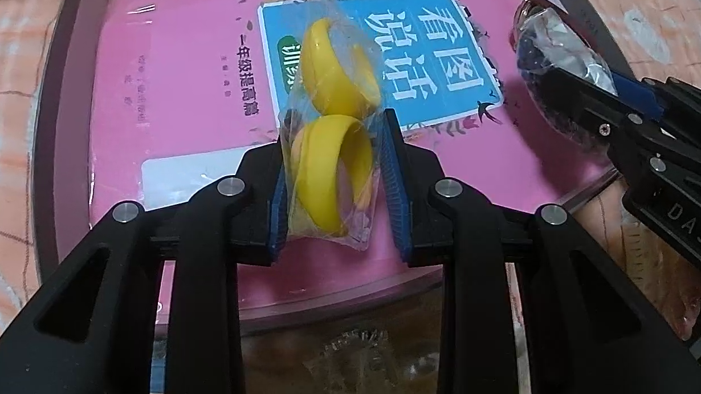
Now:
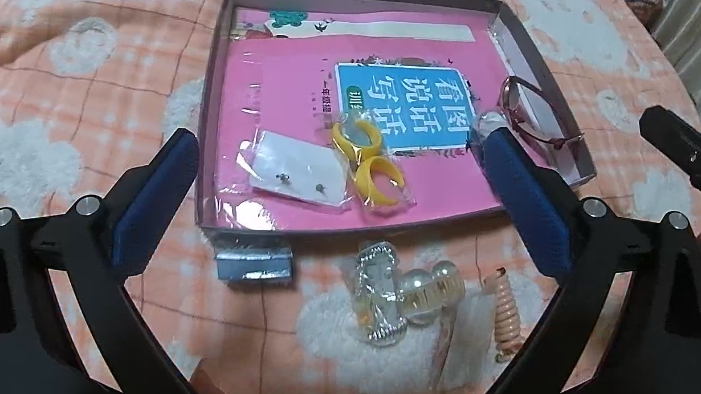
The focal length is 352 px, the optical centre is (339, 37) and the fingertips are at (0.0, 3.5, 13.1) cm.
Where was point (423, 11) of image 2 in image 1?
out of view
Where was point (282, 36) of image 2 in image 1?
out of view
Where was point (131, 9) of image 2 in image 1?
out of view
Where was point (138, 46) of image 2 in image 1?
[3, 31]
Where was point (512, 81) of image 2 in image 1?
[532, 2]
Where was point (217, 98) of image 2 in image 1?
[84, 90]
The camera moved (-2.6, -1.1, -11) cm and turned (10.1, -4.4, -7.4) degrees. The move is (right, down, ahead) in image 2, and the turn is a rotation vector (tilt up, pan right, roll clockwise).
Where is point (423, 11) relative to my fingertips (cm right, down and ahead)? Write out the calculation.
In image 1: out of view, so can't triangulate
Depth ≈ 37.0 cm
Right of the camera ≈ 9.0 cm
Down from the camera ≈ -2.8 cm
From the fingertips = (right, down, depth) - fingertips = (9.0, -2.8, 37.0) - (0.0, 3.5, 13.1) = (9.0, -6.3, 23.9) cm
Between the fingers? no
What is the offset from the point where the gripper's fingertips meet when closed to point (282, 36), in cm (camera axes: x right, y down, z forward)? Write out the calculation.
In image 1: out of view, so can't triangulate
Depth ≈ 31.9 cm
Right of the camera = (x - centre x) · depth / focal length = (282 - 339) · 31.9 / 352 = -5.2 cm
Down from the camera = (y - centre y) · depth / focal length = (36 - 37) · 31.9 / 352 = -0.1 cm
From the fingertips = (right, down, depth) - fingertips = (-5.2, -0.1, 31.9) - (0.0, 3.5, 13.1) = (-5.2, -3.6, 18.8) cm
Between the fingers? no
